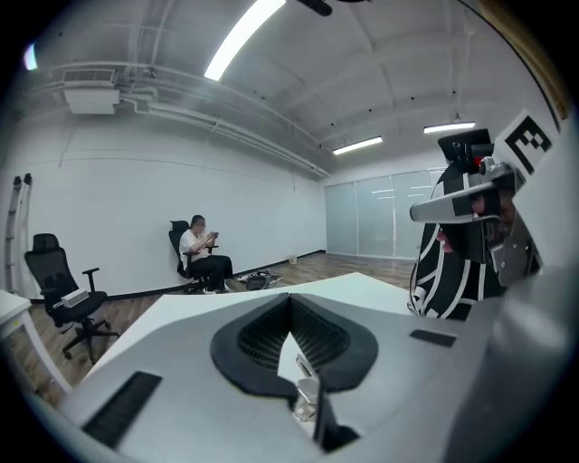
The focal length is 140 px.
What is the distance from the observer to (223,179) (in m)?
2.382

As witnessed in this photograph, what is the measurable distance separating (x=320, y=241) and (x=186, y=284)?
4255mm

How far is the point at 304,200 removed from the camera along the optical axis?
427.1cm

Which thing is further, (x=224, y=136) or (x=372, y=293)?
(x=224, y=136)

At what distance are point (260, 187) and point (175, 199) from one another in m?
1.772

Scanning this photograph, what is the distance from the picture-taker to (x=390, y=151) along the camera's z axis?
3.221 metres

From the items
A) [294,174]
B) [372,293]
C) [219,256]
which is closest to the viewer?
[372,293]

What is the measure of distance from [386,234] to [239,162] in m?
4.289

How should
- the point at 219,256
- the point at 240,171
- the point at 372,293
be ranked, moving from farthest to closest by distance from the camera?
the point at 240,171
the point at 219,256
the point at 372,293

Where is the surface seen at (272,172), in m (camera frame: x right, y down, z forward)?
(-0.408, -1.471, 3.330)

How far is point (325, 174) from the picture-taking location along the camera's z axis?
4.518 metres

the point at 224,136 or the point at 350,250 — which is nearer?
the point at 224,136

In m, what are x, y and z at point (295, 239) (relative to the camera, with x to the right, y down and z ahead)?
(0.196, 0.284, 3.971)

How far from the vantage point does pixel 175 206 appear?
1.770 meters

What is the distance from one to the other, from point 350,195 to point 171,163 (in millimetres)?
4673

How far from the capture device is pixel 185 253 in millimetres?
1535

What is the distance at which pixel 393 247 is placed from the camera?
3.343 metres

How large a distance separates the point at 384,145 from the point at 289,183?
10.649 feet

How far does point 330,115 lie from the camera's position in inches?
110.13

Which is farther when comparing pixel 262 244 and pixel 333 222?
pixel 333 222

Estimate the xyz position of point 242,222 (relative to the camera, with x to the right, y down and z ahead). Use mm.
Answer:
(-946, -137, 2735)

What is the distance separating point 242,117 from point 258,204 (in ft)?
6.537

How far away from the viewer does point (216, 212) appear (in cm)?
231.9
